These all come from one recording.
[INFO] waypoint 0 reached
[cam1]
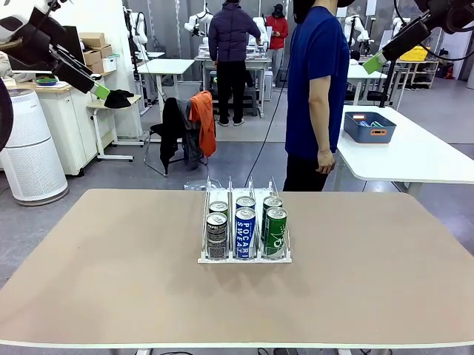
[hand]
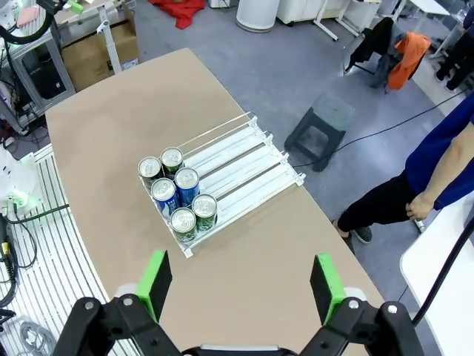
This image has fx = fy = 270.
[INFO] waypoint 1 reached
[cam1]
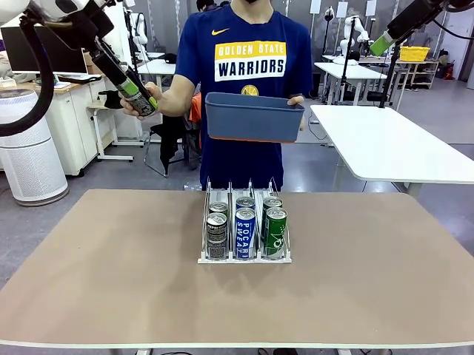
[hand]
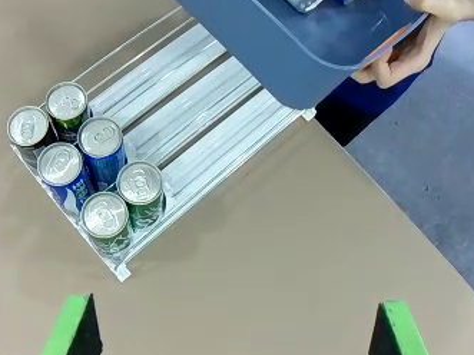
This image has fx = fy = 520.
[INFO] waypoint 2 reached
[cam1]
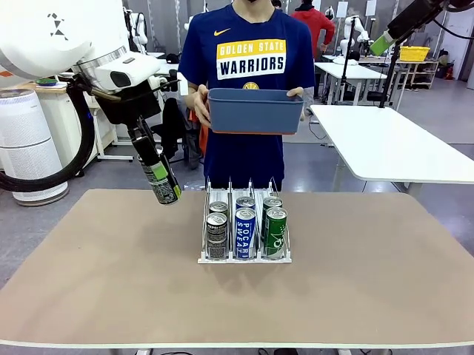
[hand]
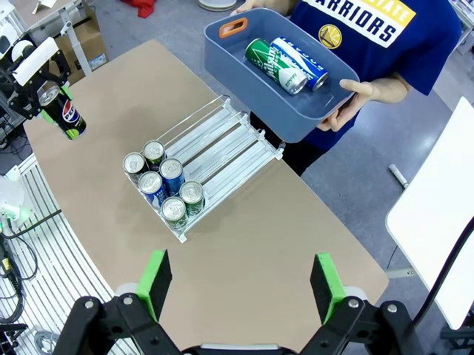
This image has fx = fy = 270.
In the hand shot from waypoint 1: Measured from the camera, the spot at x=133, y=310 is 0.6 m away.
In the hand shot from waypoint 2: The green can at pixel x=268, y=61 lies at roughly 0.5 m from the camera.
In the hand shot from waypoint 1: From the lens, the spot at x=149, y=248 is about 0.7 m away.
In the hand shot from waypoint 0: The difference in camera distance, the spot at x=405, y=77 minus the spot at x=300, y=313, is 1.2 m.
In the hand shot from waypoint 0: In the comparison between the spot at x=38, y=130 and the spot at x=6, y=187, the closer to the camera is the spot at x=6, y=187.
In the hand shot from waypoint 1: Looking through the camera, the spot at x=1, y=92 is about 0.7 m away.
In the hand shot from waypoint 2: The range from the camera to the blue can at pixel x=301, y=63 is 0.5 m.
